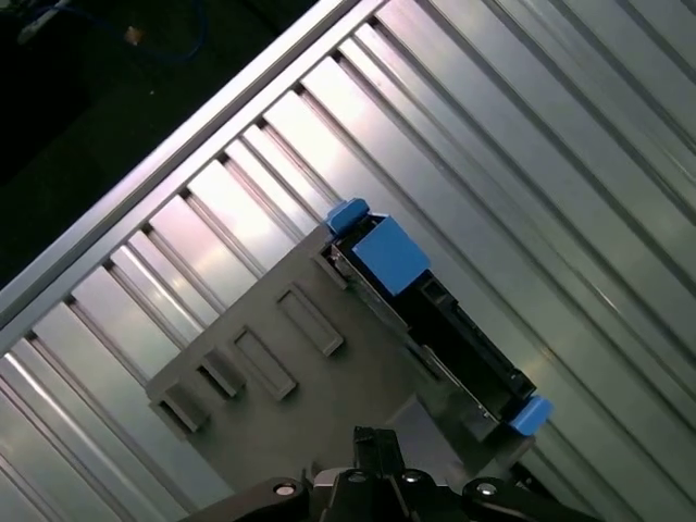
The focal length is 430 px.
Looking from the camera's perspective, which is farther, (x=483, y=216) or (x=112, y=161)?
(x=112, y=161)

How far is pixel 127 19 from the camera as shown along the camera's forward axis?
1.11m

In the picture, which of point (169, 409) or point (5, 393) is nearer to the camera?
point (169, 409)

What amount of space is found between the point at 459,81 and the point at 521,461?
11.75 inches

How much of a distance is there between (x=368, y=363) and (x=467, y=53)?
25.2 centimetres

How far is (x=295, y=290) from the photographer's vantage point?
1.011 feet

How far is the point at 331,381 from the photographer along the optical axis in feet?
1.04

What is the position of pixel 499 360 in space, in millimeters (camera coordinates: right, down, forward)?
(62, 39, 176)

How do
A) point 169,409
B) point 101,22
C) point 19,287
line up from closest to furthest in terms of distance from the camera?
point 169,409, point 19,287, point 101,22

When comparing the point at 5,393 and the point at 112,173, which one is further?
the point at 112,173

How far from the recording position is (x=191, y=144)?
328 mm

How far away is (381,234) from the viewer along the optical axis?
0.17 metres

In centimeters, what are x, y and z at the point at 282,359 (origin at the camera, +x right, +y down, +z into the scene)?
(-4.9, 6.8, 31.7)

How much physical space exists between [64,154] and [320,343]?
112.5 centimetres

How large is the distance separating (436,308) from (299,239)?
0.17 m

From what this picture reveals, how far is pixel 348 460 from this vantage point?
12.46 inches

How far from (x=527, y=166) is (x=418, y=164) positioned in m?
0.09

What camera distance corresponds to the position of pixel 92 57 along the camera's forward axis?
1.11 m

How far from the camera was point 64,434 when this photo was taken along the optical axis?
12.54 inches

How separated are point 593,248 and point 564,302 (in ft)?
0.16

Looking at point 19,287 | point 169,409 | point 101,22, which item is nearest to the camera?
point 169,409

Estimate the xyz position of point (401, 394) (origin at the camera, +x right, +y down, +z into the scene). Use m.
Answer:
(0.040, 0.095, 0.319)

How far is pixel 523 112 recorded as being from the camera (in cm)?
33.4
